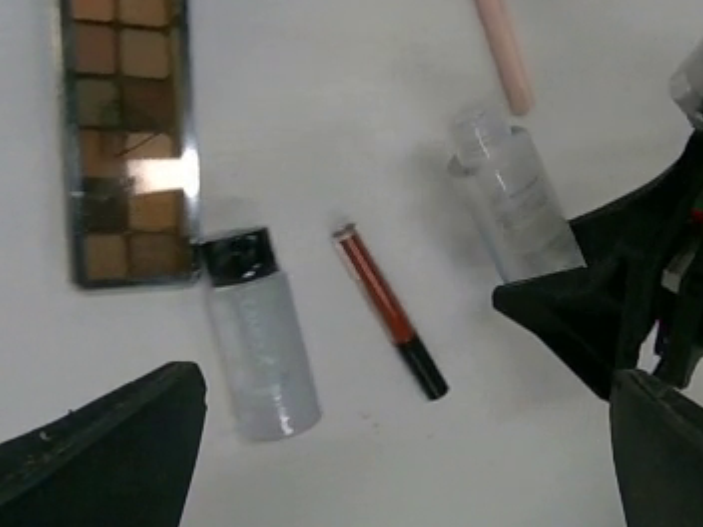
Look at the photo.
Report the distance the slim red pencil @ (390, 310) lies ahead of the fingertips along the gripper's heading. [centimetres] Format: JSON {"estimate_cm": 15.8}
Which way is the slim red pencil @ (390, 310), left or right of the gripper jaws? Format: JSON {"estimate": "left"}
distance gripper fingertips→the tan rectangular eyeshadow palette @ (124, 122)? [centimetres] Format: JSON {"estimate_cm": 22.2}
